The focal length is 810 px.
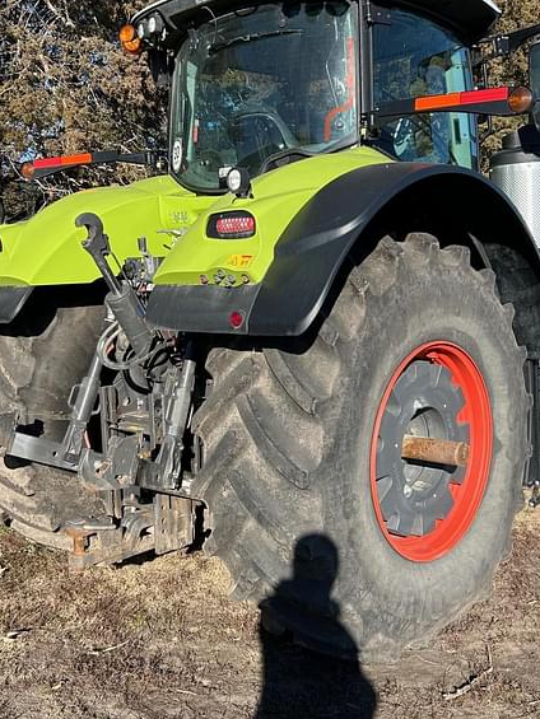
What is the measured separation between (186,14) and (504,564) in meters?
3.05

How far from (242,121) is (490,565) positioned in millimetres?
2212

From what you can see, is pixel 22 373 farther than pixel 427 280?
Yes

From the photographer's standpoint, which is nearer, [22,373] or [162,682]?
[162,682]

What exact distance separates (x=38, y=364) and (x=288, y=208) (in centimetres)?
152

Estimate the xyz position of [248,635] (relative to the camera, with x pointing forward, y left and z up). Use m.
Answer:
(3.17, 0.08, -1.09)

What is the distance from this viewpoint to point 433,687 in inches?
109

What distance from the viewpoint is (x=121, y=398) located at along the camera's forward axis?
11.1ft

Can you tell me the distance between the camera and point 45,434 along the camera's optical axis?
3575 millimetres

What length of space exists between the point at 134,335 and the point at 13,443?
0.73 m

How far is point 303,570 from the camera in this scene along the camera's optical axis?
2.56 meters

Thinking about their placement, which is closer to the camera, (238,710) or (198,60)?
(238,710)

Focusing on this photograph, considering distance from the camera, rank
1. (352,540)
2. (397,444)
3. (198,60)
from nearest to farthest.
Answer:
(352,540) < (397,444) < (198,60)

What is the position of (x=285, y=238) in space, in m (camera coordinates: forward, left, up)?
(2.55, -0.05, 0.38)

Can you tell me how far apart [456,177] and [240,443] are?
131cm

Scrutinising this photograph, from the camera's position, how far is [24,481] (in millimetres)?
3653

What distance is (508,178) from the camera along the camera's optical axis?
13.4ft

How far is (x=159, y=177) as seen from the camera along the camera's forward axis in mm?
4231

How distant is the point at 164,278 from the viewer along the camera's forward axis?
2.71m

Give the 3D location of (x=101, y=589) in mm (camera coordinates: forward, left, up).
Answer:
(3616, 749, -1026)

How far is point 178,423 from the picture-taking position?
286 cm

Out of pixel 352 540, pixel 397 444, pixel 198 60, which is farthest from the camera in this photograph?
pixel 198 60

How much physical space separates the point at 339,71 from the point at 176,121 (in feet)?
3.46
